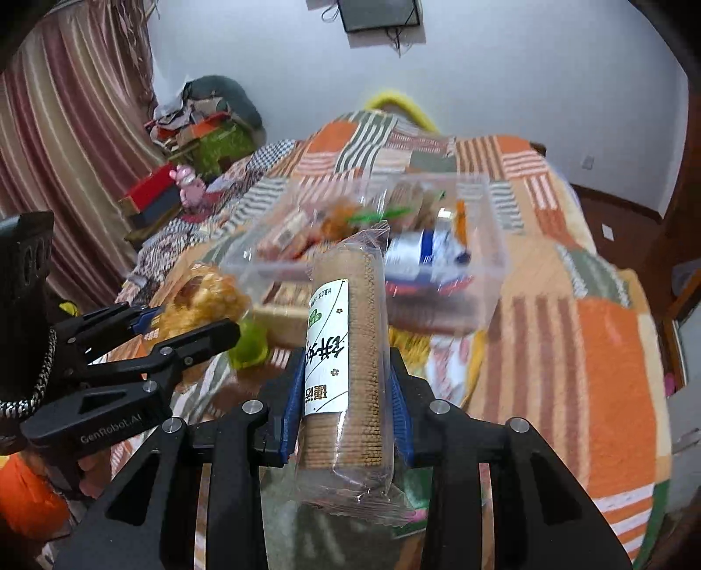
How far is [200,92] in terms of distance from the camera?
1.230m

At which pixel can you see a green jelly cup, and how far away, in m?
(250,347), 0.231 m

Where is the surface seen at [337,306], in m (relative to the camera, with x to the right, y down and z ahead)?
(-0.002, 0.006, 0.108)

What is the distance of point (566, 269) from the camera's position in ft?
0.688

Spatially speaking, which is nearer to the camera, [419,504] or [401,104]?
[419,504]

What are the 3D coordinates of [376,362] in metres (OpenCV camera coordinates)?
(0.012, 0.026, 0.095)

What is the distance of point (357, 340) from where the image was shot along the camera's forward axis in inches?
3.86

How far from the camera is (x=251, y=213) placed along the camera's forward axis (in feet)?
1.955

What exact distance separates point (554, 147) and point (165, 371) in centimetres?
185.8

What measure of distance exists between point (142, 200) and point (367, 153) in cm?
93.0

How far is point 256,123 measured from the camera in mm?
1464

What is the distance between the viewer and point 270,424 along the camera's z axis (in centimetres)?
7.2

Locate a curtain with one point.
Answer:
[66, 132]

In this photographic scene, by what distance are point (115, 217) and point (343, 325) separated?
71.54 inches

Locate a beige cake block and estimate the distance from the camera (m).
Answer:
[281,318], 0.214 m

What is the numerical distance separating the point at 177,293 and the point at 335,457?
0.433 feet

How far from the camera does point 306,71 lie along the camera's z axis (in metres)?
1.184

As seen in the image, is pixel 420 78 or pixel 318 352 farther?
pixel 420 78

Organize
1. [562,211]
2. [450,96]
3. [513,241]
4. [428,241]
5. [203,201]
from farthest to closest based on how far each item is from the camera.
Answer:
[450,96] > [203,201] > [562,211] > [513,241] > [428,241]

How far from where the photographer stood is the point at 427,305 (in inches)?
8.15
